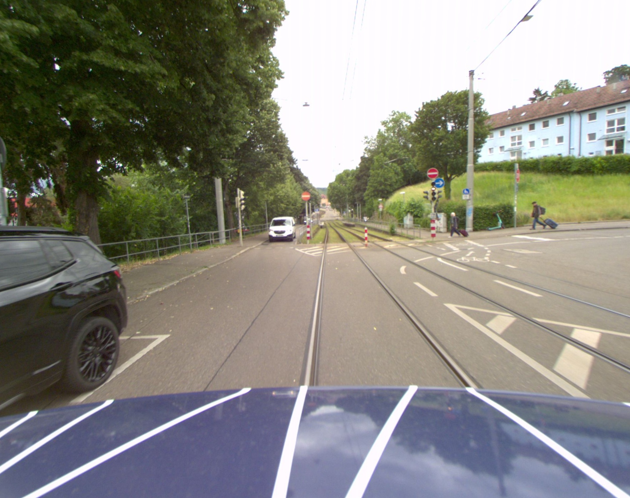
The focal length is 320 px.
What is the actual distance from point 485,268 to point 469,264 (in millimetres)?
908

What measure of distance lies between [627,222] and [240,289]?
2325 cm

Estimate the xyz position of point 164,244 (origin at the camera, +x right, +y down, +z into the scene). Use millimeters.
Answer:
(-7814, -242, 16441)

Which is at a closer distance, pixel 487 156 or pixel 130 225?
pixel 130 225

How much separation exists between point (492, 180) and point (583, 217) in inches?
921

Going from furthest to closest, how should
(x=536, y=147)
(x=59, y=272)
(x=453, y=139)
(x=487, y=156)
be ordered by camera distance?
(x=487, y=156) → (x=536, y=147) → (x=453, y=139) → (x=59, y=272)

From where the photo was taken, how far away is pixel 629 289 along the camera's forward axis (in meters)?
7.02

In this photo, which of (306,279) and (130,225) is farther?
(130,225)

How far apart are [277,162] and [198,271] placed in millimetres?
13711

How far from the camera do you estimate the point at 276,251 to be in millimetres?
18190

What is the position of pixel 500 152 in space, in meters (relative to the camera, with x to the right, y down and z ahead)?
(32.15, -16.82, 56.46)

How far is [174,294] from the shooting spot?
814 cm

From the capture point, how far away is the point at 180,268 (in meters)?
11.6

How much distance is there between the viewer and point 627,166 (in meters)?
32.6

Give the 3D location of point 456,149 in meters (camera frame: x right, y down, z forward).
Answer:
(15.41, -10.97, 35.57)

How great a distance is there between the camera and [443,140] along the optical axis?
3443 cm

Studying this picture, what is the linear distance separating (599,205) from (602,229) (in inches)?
308

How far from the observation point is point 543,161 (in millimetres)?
39887

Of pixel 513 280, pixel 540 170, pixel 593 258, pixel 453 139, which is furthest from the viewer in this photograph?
pixel 540 170

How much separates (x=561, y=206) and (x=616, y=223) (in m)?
5.62

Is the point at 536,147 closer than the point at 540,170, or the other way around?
the point at 540,170

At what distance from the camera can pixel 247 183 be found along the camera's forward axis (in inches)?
1050

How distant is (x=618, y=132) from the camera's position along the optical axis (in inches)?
1659
